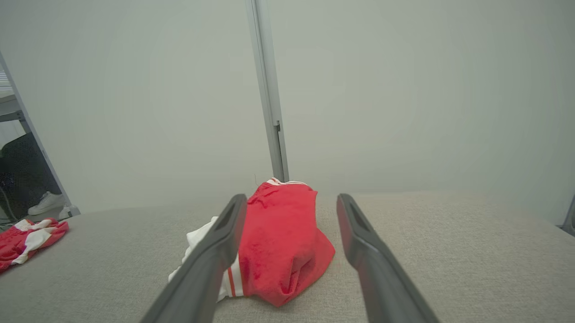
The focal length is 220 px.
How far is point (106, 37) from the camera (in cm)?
69.5
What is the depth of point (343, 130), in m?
0.701
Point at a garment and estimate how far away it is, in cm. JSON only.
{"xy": [286, 252], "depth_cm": 21.6}
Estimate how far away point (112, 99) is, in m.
0.771
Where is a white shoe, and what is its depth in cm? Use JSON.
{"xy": [52, 201], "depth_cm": 150.7}
